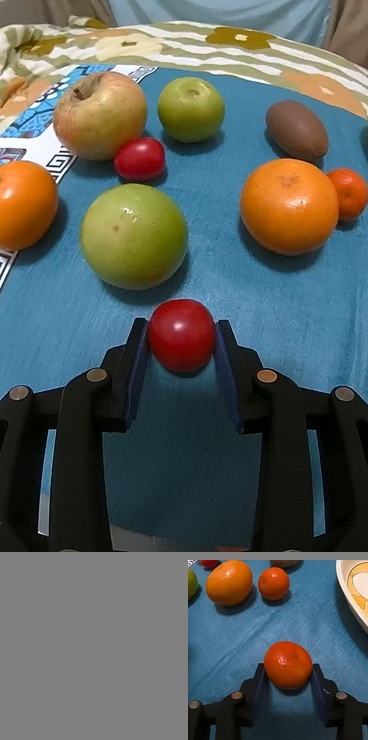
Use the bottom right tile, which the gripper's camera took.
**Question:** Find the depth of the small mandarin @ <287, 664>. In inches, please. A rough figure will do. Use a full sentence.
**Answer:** From the viewpoint of this photo, the small mandarin @ <287, 664> is 4 in away.

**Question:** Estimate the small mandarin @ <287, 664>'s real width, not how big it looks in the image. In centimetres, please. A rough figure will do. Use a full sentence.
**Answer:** A gripper closing on the small mandarin @ <287, 664> needs an opening of about 4 cm.

